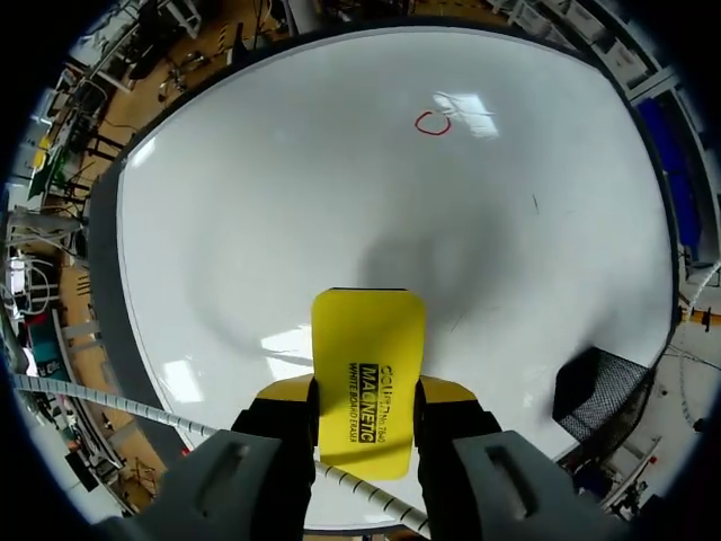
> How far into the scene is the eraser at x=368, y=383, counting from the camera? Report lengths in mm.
90 mm.
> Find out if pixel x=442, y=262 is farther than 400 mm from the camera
No.
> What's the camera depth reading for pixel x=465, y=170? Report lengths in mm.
163 mm.
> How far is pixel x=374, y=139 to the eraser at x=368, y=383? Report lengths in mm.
168 mm.
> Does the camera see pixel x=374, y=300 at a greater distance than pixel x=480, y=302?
No.
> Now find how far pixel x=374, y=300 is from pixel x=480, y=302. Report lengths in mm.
111 mm.
